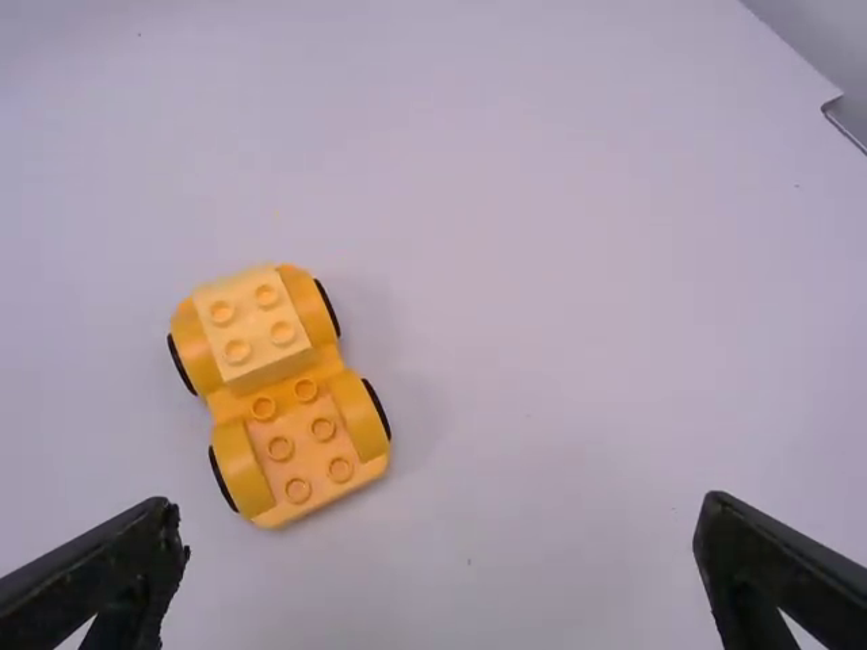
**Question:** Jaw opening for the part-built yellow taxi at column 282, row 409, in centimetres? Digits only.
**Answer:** 5.1

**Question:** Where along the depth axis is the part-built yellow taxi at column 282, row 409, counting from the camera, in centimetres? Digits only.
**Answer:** 19.2

